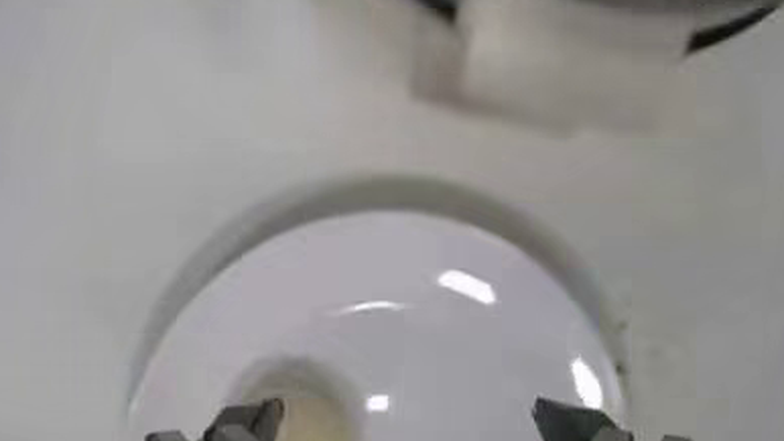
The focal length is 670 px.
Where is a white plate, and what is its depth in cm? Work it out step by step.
Position in the image: (393, 301)
Edge pixels: (161, 342), (602, 342)
Span in the image = 602 − 161 = 441 px
Real span ≈ 26.1 cm
Depth = focal length × real span / span in the image = 670 × 26.1 / 441 = 39.7 cm
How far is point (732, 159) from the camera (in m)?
0.443
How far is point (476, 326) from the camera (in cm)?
41.0
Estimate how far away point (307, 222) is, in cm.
40.6
